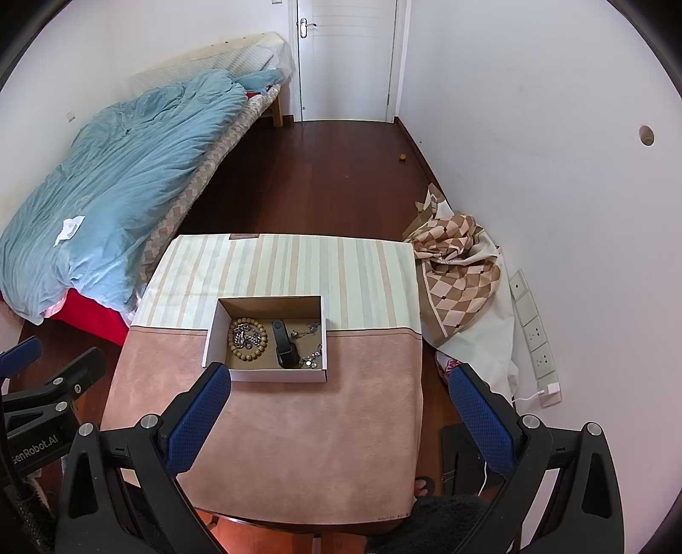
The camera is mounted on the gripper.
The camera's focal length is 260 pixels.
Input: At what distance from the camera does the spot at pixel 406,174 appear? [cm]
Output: Approx. 155.9cm
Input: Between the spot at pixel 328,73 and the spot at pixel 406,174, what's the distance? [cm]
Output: Approx. 123.6cm
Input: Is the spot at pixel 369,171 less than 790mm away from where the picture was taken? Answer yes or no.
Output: No
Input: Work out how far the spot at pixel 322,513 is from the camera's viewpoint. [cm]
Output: Approx. 28.0cm
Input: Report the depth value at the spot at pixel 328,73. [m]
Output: Approx. 1.695m
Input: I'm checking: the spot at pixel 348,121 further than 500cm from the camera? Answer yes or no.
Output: No
